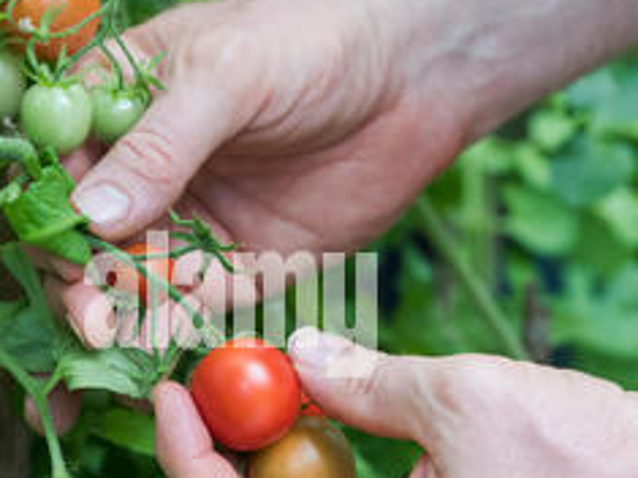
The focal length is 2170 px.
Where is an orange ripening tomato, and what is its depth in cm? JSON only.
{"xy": [245, 392], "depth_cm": 60.5}
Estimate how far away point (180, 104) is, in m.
0.67
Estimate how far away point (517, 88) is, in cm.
86.1
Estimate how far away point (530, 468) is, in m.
0.62
